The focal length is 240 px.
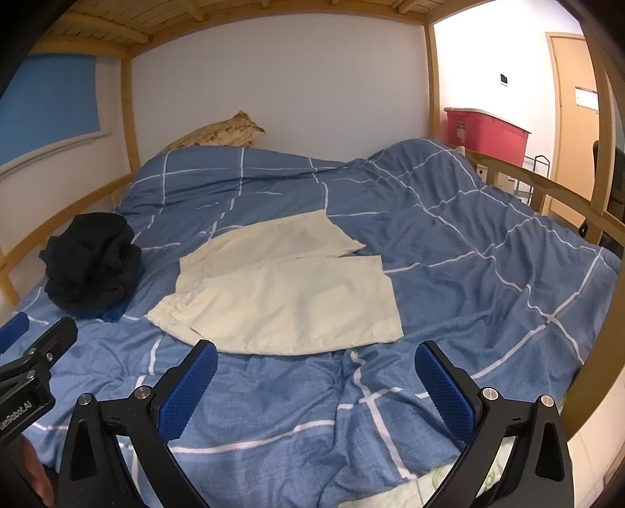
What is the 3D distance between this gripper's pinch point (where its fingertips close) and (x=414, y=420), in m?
0.161

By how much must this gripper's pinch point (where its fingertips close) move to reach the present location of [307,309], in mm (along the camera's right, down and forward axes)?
(-14, 26, 234)

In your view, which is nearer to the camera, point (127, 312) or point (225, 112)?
point (127, 312)

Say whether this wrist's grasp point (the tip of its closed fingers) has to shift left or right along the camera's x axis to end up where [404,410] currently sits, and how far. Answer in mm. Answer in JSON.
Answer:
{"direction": "right", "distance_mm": 89}

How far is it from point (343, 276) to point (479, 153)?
1.001 metres

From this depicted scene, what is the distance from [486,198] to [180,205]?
1.158m

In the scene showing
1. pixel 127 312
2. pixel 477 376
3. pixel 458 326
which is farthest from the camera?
pixel 127 312

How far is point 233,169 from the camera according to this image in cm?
89.8

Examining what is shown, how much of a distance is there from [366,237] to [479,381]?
0.424 metres

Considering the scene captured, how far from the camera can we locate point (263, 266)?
1.481 ft

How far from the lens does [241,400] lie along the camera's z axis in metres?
0.239

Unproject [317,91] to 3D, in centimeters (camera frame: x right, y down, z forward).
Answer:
(0.8, -98.1, 107.3)

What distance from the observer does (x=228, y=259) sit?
51.4cm

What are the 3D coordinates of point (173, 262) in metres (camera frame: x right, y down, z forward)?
(-0.339, -0.014, 0.502)

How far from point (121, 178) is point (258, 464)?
155.3cm

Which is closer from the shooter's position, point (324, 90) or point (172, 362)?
point (172, 362)

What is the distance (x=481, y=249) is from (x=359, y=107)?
110.2 cm

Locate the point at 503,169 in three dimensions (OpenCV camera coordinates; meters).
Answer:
(0.779, -0.413, 0.711)

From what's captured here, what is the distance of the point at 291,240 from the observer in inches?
21.78

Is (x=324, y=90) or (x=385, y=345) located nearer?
(x=385, y=345)

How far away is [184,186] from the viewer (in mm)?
837

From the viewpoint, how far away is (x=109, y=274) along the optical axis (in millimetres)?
337

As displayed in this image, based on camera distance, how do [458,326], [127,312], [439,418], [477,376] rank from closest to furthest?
[439,418]
[477,376]
[458,326]
[127,312]

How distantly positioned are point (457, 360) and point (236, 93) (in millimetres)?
1480

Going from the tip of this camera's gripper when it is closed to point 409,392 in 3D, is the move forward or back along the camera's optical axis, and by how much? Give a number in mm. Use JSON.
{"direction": "forward", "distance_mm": 84}

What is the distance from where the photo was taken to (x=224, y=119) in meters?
1.100

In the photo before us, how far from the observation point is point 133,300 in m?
0.394
